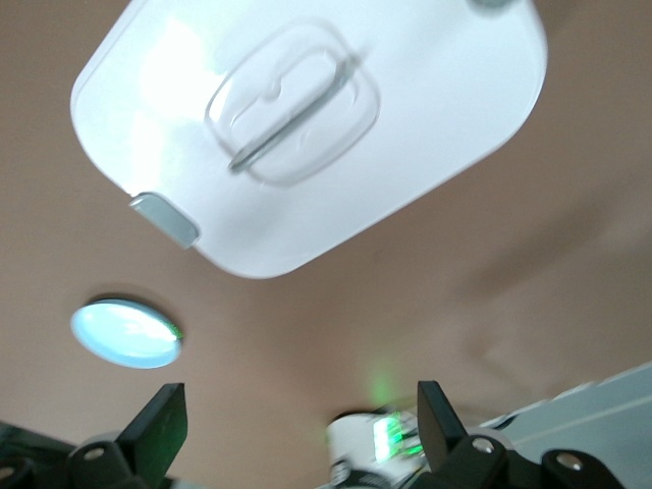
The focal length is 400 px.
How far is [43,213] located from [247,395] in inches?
20.64

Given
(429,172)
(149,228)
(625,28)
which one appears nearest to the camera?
(429,172)

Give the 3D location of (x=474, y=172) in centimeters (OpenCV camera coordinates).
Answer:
(18.0, -9.1, 48.5)

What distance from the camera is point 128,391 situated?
87.3 centimetres

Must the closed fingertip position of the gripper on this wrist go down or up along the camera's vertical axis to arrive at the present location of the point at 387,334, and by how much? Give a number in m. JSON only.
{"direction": "down", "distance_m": 0.094}

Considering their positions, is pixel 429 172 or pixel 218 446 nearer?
pixel 429 172

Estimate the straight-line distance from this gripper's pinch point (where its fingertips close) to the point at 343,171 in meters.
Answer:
0.199

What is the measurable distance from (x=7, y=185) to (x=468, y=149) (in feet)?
1.957

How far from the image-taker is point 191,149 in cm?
31.3

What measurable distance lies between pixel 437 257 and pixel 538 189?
157 millimetres

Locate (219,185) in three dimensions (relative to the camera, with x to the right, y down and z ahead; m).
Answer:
(-0.092, -0.051, 0.334)

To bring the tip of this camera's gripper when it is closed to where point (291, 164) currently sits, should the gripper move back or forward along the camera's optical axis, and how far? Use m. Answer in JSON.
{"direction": "forward", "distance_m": 0.155}

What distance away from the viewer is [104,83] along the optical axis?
11.22 inches

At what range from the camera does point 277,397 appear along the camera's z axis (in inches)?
33.24

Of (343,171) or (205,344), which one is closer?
(343,171)

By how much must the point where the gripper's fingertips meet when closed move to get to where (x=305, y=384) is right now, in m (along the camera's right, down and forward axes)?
(-0.036, 0.224, 0.641)

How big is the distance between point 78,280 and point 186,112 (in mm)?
495

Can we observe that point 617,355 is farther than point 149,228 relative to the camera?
Yes

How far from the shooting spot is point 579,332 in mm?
655

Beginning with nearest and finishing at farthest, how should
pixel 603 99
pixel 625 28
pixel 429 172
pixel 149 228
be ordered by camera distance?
pixel 429 172
pixel 625 28
pixel 603 99
pixel 149 228

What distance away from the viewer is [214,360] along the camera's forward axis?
769mm

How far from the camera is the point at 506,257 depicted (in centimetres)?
56.3

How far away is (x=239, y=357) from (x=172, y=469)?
2.145 feet

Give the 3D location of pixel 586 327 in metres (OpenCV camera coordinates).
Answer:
(0.428, 0.135, 0.647)

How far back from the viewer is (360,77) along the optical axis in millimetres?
273

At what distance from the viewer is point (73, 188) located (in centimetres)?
53.3

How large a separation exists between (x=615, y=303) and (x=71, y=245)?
0.847 metres
